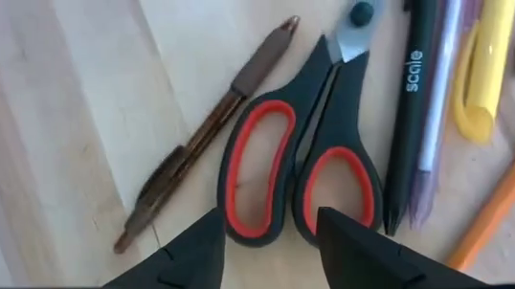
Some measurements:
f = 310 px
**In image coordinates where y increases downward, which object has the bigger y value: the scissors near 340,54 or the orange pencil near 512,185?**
The orange pencil

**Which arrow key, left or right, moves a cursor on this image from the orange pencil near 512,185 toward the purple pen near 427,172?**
Left

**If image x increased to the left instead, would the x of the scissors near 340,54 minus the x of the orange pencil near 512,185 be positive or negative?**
Positive

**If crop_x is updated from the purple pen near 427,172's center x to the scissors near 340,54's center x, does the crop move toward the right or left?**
Left

